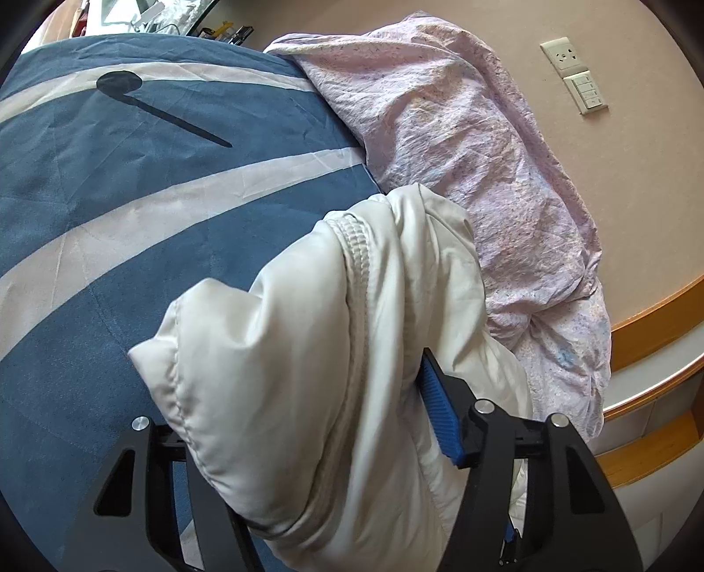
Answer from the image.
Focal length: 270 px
For the log: distance between the cream puffer jacket near (x=334, y=335) and the spot at (x=436, y=302)?
Answer:
0.06 metres
How much depth separates the spot at (x=171, y=183) from the spot at (x=221, y=146)?
Answer:
0.04 metres
Guess how far the blue-and-white bedsheet near (x=132, y=210) is from the lens.
Answer:
0.10 metres
Does the camera see the spot at (x=493, y=185) from a shorter distance than the cream puffer jacket near (x=334, y=335)? (Y/N)
Answer:
N
is the spot at (x=182, y=227) closer than 0.2 metres to the camera
(Y/N)
Answer:
Y
Depth reading at the spot at (x=309, y=434)?
Answer:
0.07 metres
From where this photo was taken, how far away is the spot at (x=337, y=183)?
Answer:
0.26 metres
